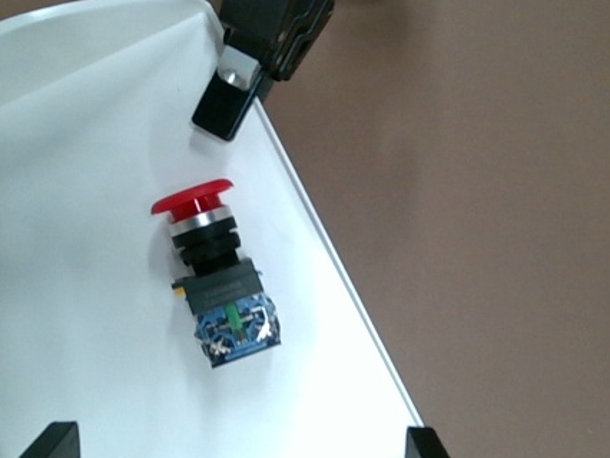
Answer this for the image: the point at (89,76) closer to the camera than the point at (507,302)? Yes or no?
Yes.
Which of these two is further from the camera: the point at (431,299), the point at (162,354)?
The point at (431,299), by depth.
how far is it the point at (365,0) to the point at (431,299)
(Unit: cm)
Somewhere around 23.8 cm.
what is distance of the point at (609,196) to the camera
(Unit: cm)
The camera is 44.3 cm from the point at (609,196).
